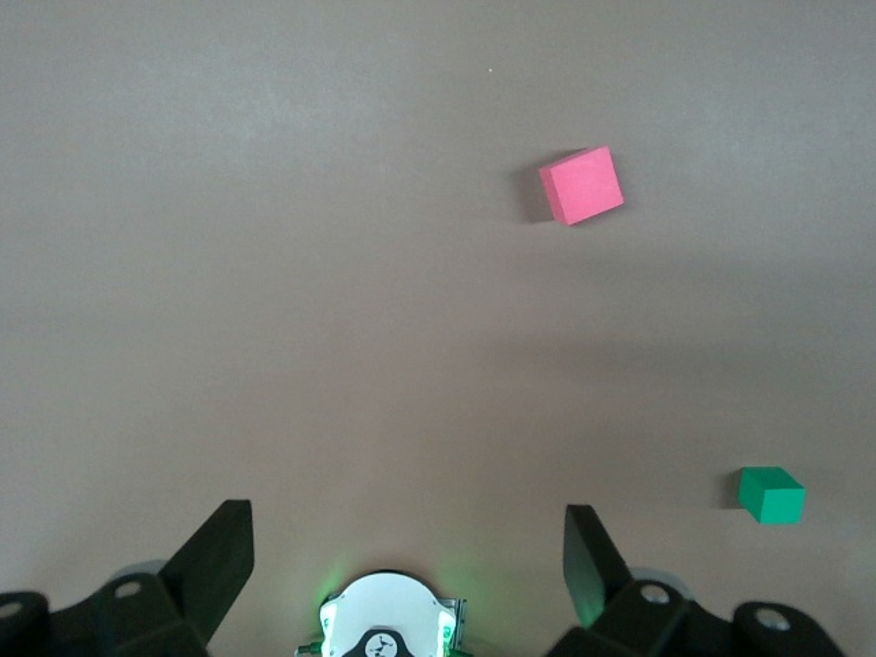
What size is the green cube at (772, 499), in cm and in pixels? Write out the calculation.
Real size ≈ 6.9 cm
Opposite edges: (772, 467), (772, 523)
Size in pixels = 523 - 467 = 56 px
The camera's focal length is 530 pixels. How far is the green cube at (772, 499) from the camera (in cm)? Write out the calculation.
Depth = focal length · real size / size in pixels = 530 · 6.9 / 56 = 65.3 cm
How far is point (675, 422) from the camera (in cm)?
66.0
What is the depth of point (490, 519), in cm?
69.8
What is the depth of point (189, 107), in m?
0.55
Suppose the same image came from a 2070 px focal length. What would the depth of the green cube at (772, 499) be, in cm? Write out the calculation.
Depth = focal length · real size / size in pixels = 2070 · 6.9 / 56 = 255.1 cm
